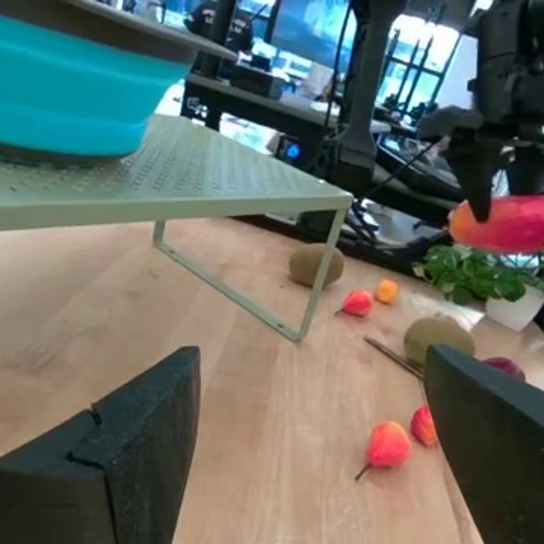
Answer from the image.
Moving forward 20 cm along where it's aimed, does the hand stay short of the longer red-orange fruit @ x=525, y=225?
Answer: yes
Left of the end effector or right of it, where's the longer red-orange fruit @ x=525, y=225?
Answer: right
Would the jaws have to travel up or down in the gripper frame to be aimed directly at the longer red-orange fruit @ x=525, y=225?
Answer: down
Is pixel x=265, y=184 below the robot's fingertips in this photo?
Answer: no
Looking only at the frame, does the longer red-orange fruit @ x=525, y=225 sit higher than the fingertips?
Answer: yes
